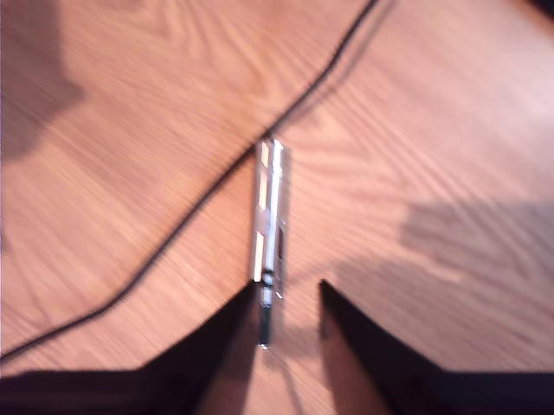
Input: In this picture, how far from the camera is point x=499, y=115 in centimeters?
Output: Approximately 22.0 cm
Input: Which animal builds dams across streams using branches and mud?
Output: The beaver
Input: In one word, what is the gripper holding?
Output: Nothing
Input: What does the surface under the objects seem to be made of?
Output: Wood, or something wood-look
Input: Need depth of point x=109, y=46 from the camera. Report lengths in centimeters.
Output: Approximately 25.0 cm
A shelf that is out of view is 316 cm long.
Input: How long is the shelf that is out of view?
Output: The shelf is 316 cm long.
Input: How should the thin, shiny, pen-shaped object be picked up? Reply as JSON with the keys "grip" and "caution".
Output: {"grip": "close the fingers gently across its narrow sides", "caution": "avoid snagging the cable at its far end"}
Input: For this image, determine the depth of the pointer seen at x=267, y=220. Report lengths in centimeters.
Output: Approximately 21.0 cm
